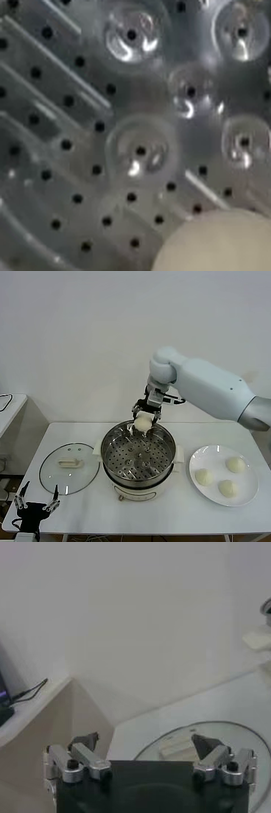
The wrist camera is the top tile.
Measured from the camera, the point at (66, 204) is 32.2 centimeters away.
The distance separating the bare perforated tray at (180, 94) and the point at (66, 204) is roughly 10.4 centimeters.
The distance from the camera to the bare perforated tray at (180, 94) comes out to 32.0 centimeters.
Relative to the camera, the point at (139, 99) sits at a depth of 31.8 centimeters.
